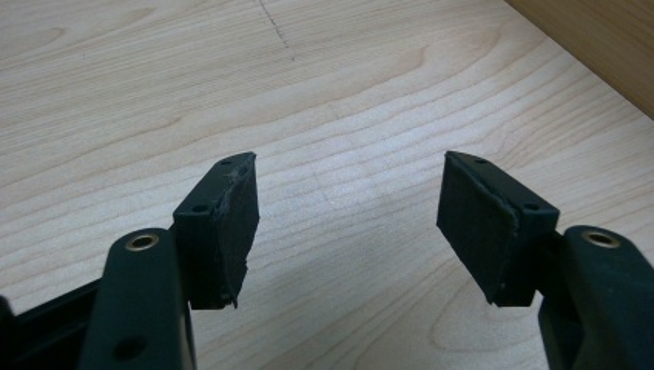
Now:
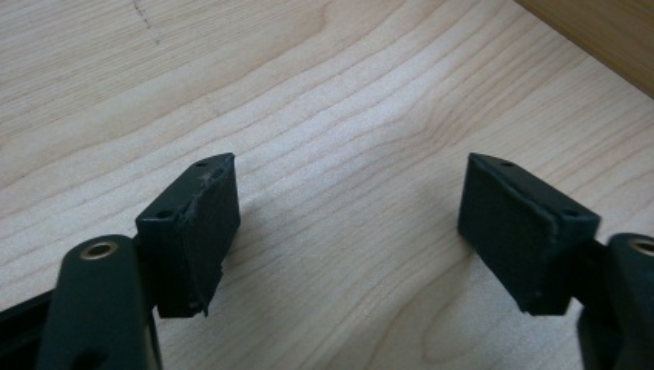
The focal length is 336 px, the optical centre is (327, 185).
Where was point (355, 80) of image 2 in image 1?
[444, 108]
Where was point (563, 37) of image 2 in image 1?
[622, 97]
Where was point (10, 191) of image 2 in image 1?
[186, 150]
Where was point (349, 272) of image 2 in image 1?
[431, 246]
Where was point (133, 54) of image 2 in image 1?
[275, 65]
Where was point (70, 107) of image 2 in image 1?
[228, 97]
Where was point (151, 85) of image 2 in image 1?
[288, 89]
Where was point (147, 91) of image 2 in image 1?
[284, 93]
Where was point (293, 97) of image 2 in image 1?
[395, 114]
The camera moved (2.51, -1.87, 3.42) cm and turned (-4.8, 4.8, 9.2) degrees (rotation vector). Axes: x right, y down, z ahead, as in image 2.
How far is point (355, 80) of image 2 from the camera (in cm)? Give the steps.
In image 1: (444, 108)
Lens distortion: small
Without the rotation = (444, 108) rotated by (4.8, -4.8, -9.2) degrees = (400, 64)
Parallax in x = 400 − 355 = 45 px
Pixels from centre = 400 − 327 = 73 px
Depth = (focal length × move right − pixels from centre × move ahead) ÷ parallax = (336 × 2.51 − 73 × 3.42) ÷ 45 = (843.36 − 249.66) ÷ 45 = 593.7 ÷ 45 = 13.2 cm
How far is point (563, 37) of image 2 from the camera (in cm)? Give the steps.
In image 1: (622, 97)
Lens distortion: small
Without the rotation = (622, 97) rotated by (4.8, -4.8, -9.2) degrees = (565, 30)
Parallax in y = 30 − 37 = -7 px, too small to triangulate
Depth by eye ≈ 13.9 cm
